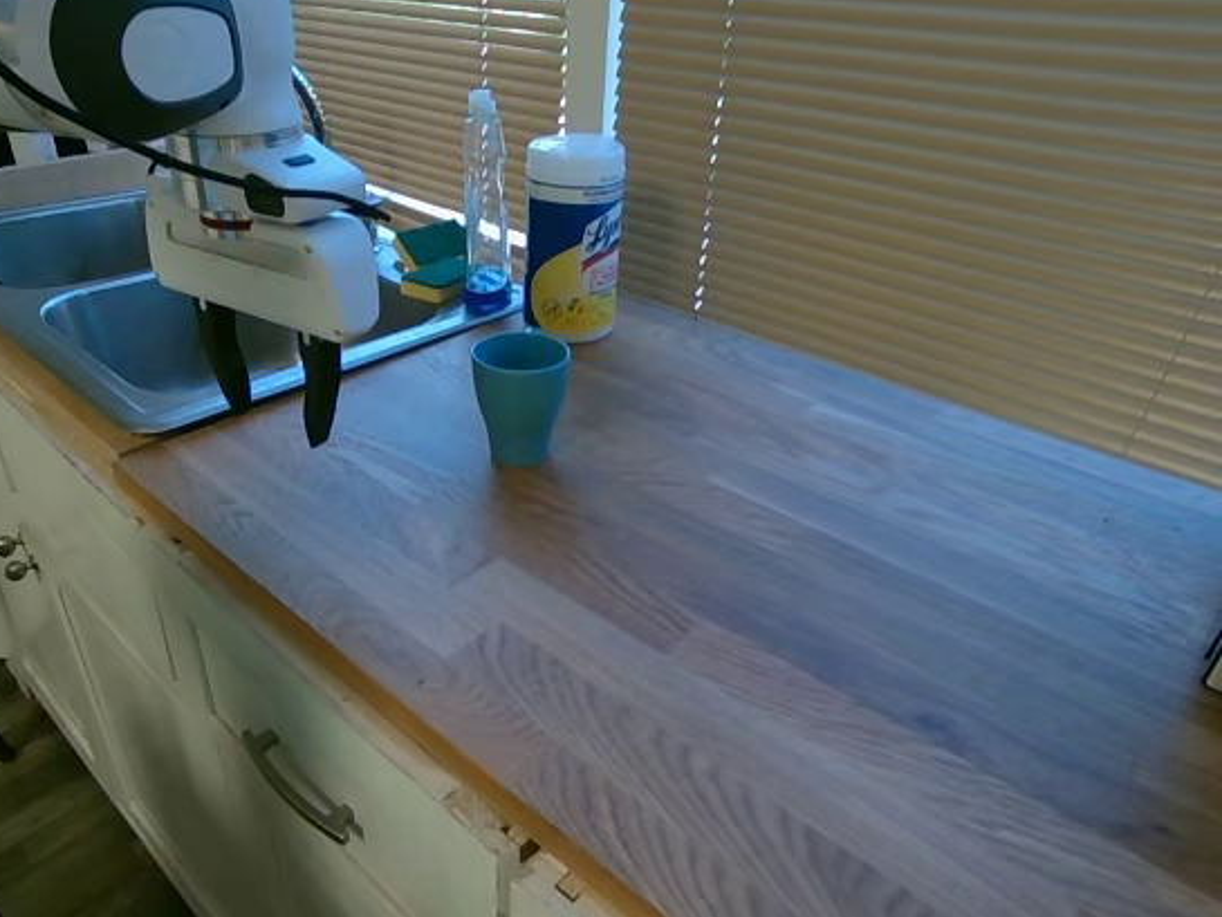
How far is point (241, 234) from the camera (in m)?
0.58
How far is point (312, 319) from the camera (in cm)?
57.9
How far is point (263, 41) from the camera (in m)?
0.52
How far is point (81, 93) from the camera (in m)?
0.44
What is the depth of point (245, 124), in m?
0.53
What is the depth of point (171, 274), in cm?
64.9
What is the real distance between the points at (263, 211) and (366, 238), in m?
0.06
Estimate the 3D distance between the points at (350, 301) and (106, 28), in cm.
19.5
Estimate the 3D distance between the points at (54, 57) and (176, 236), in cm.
20.5
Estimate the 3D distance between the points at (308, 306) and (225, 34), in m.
0.16
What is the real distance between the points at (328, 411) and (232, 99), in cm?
22.3
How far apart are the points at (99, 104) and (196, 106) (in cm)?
4.9
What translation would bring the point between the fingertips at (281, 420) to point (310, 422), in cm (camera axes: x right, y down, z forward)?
3.1, 0.4, -4.0
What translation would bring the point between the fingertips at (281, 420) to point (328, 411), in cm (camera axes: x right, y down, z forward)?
4.3, -0.5, -3.4
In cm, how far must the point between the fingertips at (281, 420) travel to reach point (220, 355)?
6.6
